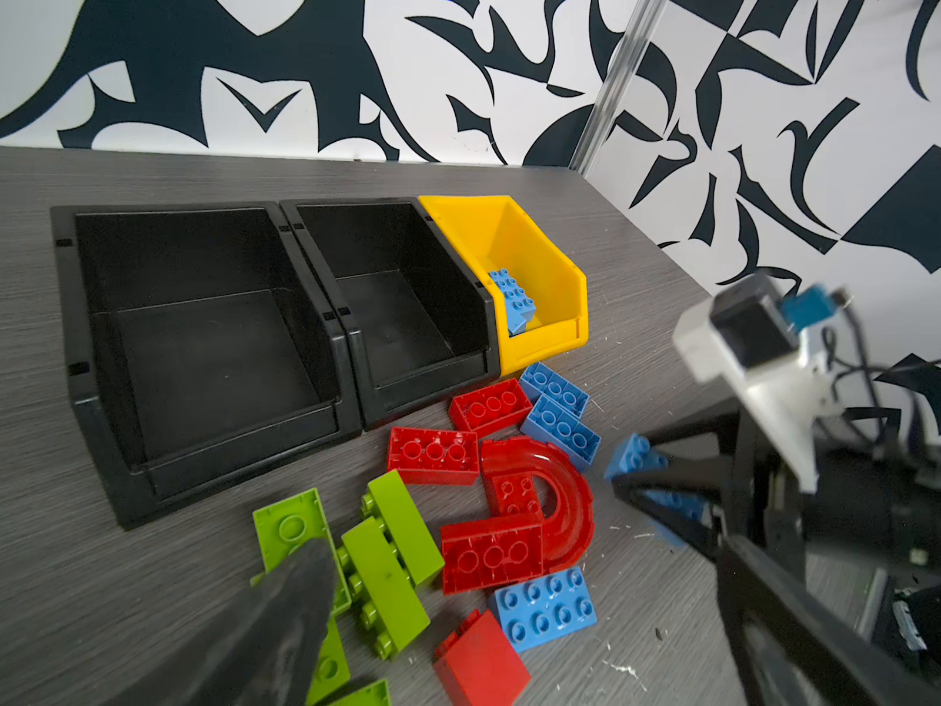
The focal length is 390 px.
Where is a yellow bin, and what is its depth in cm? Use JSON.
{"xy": [491, 231], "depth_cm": 46.7}
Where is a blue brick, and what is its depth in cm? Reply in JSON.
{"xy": [543, 609], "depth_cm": 24.9}
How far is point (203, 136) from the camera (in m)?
0.470
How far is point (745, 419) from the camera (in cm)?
21.2
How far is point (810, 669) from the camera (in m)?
0.066
